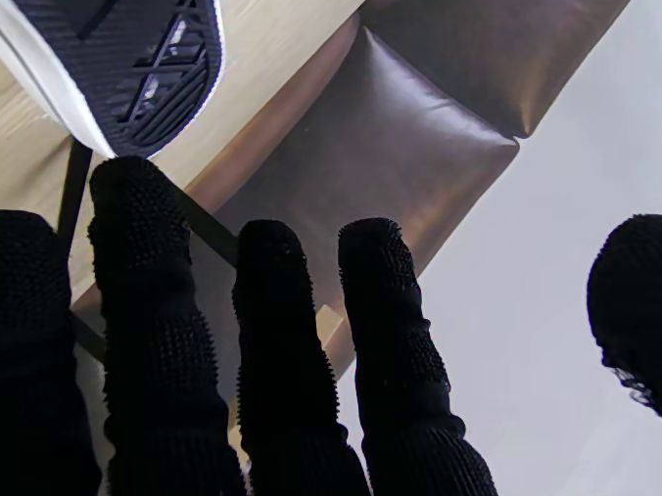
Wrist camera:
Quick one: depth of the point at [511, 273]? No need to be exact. Looks like 21in.
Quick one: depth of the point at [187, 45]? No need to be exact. Looks like 7in.
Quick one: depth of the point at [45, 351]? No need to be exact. Looks like 3in.
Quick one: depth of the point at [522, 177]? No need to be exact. Looks like 21in.
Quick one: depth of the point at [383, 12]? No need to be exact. Looks like 22in.
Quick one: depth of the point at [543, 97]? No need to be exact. Looks like 22in.
